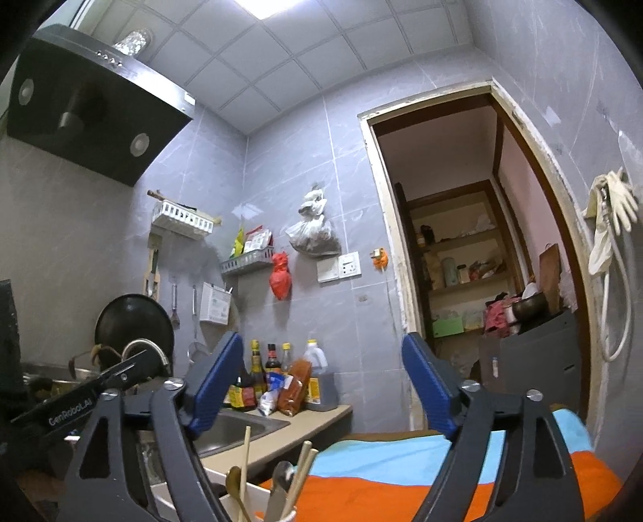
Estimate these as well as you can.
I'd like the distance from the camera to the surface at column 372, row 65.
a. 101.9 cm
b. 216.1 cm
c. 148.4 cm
a. 101.9 cm

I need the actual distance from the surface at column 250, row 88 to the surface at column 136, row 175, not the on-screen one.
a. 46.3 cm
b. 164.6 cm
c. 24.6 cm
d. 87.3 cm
d. 87.3 cm

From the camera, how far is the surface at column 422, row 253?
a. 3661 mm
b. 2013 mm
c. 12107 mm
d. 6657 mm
b. 2013 mm

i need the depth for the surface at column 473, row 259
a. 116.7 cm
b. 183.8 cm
b. 183.8 cm

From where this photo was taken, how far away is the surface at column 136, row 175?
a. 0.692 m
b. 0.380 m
a. 0.692 m

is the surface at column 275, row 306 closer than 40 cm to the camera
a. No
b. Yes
a. No

